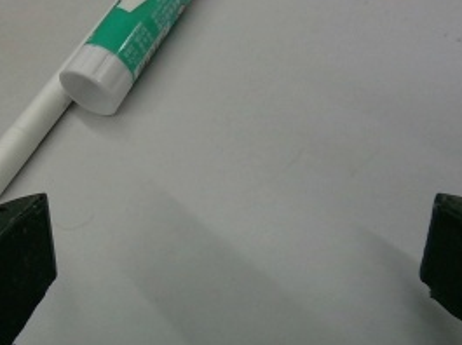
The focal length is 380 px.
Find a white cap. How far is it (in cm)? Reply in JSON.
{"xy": [95, 77], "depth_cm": 14.2}
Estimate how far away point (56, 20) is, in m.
0.205
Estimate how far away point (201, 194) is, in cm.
13.2
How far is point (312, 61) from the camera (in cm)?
15.5
